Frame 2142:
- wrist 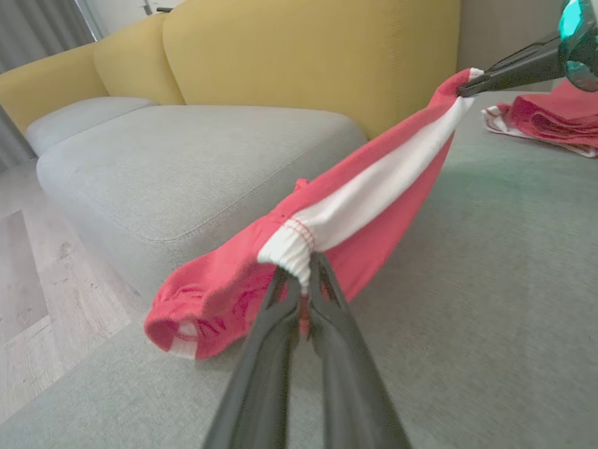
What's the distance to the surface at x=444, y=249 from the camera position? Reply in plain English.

Estimated at 25.0 centimeters.

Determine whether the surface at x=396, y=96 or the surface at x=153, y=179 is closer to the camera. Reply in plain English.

I'd say the surface at x=153, y=179.

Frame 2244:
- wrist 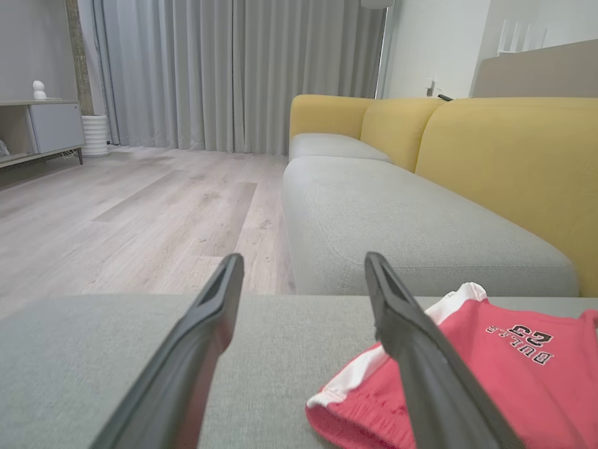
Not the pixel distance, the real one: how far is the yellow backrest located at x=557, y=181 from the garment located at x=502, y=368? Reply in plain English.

Looks like 72.2 centimeters.

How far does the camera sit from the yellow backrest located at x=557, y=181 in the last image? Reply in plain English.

It's 73.7 centimeters away.

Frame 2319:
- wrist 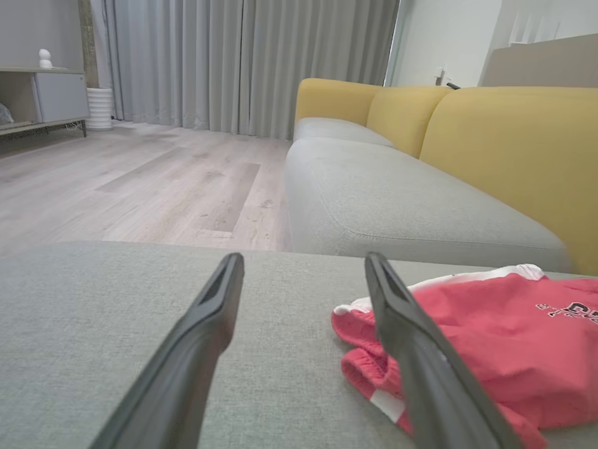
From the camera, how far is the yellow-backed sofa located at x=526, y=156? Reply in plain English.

About 85.4 centimeters from the camera.

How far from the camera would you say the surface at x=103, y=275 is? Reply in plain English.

29.7 centimeters from the camera.

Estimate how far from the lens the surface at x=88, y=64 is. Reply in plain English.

That's 258.2 centimeters.

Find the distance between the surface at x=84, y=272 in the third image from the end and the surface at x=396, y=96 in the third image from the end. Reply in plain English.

Straight line: 110.7 centimeters.

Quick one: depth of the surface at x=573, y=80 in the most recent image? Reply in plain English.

Estimated at 106.9 centimeters.

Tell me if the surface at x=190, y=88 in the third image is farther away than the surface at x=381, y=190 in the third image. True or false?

true

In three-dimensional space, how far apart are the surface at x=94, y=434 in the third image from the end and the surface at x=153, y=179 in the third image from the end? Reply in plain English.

Somewhere around 47.9 centimeters.

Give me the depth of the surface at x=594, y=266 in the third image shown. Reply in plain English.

Somewhere near 62.2 centimeters.

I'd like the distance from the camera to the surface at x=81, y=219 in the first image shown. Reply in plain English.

Maybe 72.0 centimeters.

